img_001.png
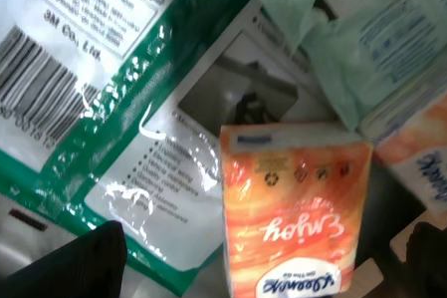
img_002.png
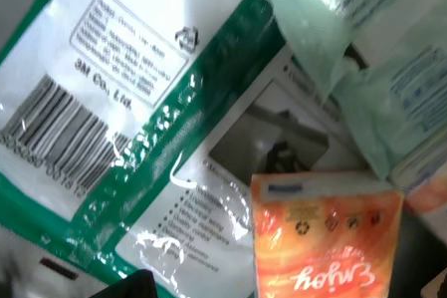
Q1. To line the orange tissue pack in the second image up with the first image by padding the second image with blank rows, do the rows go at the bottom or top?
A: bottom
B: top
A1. A

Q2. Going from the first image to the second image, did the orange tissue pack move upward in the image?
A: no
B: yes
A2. A

